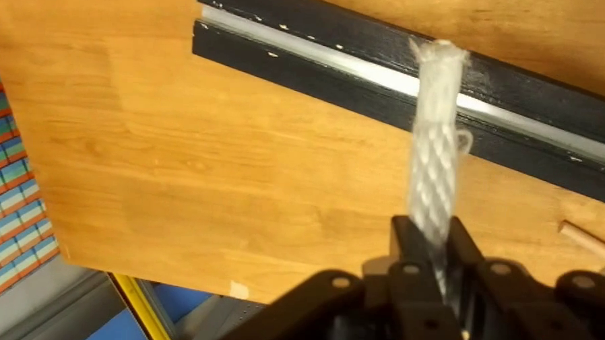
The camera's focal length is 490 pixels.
Pixel (179, 19) sits 18.3 inches from the camera.
Pixel (186, 18) sits 18.2 inches from the camera.
Pixel (27, 143) sits 23.5 inches from the camera.
